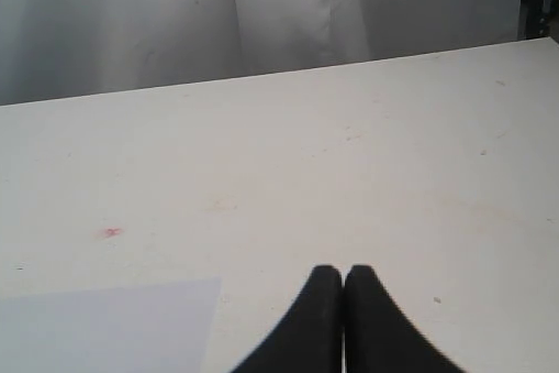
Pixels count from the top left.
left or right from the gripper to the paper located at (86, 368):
Left.
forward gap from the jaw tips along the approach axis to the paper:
17 cm.
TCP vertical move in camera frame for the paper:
Down.
